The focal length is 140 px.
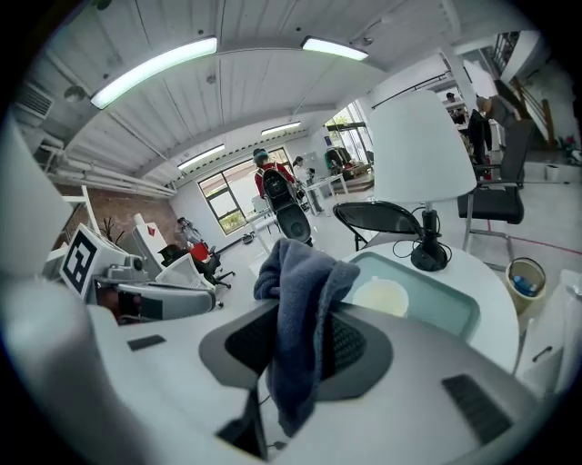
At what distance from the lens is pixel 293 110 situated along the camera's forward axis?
2780mm

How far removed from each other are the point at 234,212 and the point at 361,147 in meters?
4.96

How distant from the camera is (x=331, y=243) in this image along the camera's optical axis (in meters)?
1.93

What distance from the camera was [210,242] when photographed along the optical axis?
396.8 centimetres

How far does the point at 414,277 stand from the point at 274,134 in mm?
4895

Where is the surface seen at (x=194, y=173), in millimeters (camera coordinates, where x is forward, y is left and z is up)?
(3609, 3222, 1854)

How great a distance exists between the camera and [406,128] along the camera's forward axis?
0.15 meters

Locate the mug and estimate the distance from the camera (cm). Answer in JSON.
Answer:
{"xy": [381, 296], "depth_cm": 17.4}

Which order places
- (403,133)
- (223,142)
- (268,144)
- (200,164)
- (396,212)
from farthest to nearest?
(268,144) > (200,164) > (223,142) > (396,212) > (403,133)

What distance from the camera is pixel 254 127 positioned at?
9.431 feet

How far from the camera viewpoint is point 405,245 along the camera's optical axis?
359 mm

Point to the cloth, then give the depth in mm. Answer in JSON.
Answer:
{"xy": [296, 272], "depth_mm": 92}

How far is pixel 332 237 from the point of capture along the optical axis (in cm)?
206.8

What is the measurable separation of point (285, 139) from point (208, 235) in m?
4.09

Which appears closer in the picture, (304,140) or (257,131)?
(257,131)

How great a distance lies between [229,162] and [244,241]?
2679mm

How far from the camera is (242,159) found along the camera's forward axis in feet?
13.57

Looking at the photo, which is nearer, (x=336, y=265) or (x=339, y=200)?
(x=336, y=265)

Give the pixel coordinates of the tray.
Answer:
(441,303)

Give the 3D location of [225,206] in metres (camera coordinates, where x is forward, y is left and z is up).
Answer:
(4.180, 2.267, 0.803)
